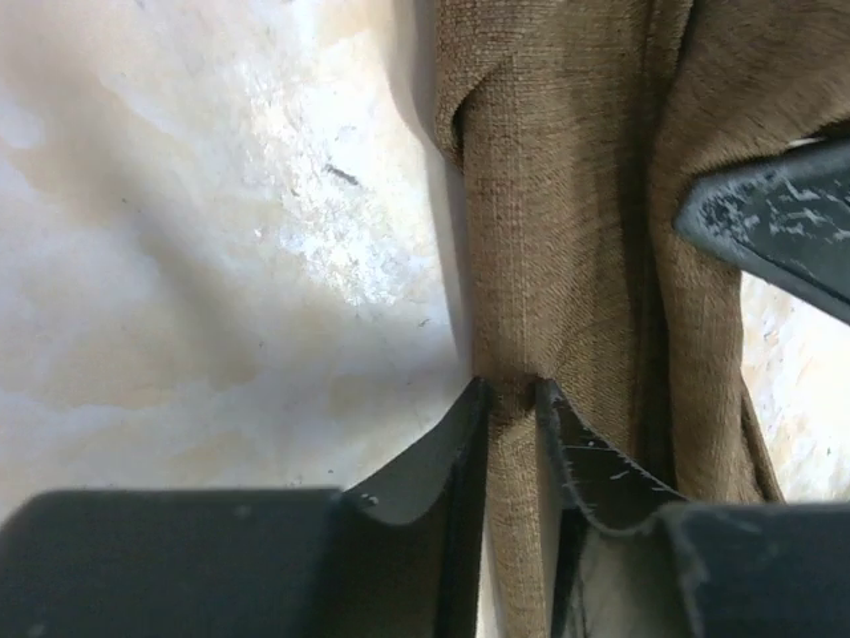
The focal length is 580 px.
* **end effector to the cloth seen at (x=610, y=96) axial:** 5.7 centimetres
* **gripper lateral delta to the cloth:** right 2.5 centimetres
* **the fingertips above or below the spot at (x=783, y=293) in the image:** below
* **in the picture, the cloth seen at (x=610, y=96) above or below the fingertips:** above
